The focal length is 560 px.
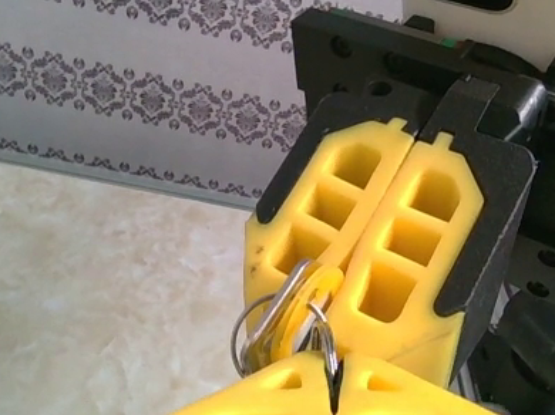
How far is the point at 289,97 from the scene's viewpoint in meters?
0.684

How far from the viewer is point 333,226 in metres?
0.127

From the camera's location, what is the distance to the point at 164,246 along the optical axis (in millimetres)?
604

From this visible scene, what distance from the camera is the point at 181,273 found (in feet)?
1.895

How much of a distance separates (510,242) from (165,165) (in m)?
0.673

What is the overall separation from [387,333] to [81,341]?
0.439 meters

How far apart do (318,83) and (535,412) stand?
407 mm

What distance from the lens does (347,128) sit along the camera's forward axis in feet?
0.423

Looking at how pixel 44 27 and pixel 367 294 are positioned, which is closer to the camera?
pixel 367 294

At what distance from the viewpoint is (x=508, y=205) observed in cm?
10.9

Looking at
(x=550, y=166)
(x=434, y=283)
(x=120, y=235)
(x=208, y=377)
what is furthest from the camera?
(x=120, y=235)

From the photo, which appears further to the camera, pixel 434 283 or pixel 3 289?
pixel 3 289

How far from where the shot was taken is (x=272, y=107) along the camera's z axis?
2.279 ft

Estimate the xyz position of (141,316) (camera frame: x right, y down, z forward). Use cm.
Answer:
(-12.2, 9.8, 52.6)

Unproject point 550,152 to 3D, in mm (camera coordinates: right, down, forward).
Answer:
(70, -14, 138)

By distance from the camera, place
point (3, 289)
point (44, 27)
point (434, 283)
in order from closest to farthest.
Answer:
1. point (434, 283)
2. point (3, 289)
3. point (44, 27)

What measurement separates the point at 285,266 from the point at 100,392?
386 millimetres

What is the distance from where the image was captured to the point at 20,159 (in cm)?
71.2

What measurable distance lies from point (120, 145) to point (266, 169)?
7.58 inches

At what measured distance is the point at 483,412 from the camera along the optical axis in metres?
0.071

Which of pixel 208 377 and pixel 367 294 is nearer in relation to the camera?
pixel 367 294

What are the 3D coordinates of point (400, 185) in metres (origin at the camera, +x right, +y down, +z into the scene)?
(0.026, -0.005, 0.118)
